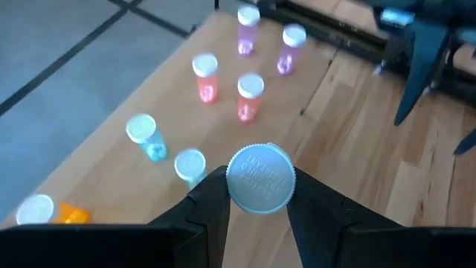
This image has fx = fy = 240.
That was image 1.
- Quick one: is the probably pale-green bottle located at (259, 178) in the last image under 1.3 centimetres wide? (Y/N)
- N
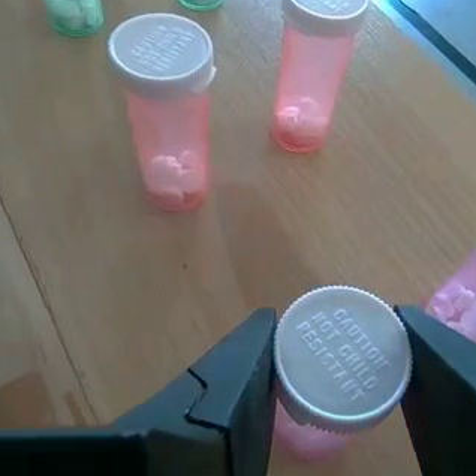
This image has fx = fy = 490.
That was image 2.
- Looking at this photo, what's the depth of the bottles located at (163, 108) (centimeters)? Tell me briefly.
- The depth is 12.8 centimetres.
